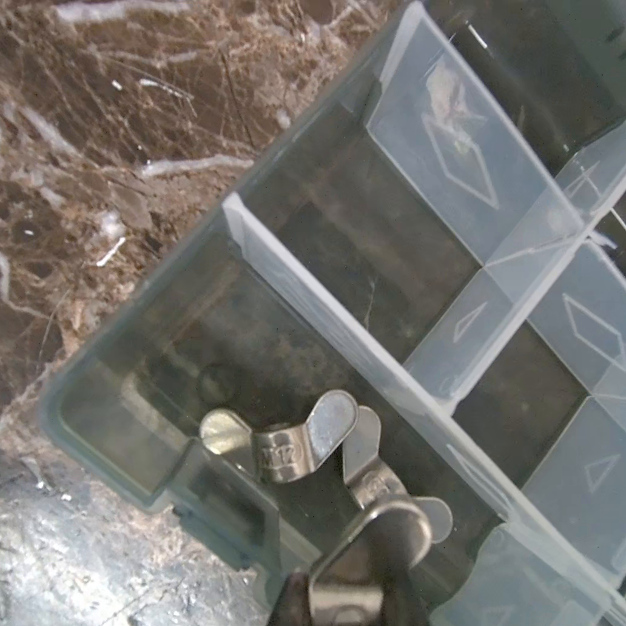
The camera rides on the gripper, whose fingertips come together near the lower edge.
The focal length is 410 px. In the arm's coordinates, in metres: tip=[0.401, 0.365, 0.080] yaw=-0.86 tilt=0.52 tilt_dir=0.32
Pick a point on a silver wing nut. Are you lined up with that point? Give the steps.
Silver wing nut: pixel (395, 528)
Spot straight below the gripper: (348, 594)
Gap right in the image ≈ 0.008 m
Gap up in the image ≈ 0.017 m
Image right, in the arm's axes = (cos(yaw), sin(yaw)) = (cos(-0.86), sin(-0.86)) = (0.652, -0.758)
Image up, in the arm's axes = (-sin(yaw), cos(yaw)) = (0.758, 0.652)
Move = gap right × image right + gap up × image up = 0.008 × (0.652, -0.758) + 0.017 × (0.758, 0.652) = (0.018, 0.005) m
New position = tip + move = (0.401, 0.365) + (0.018, 0.005) = (0.419, 0.370) m
Distance to move = √(0.018² + 0.005²) = 0.019 m
Lined up (within 0.02 m)? 0.019 < 0.02, so yes
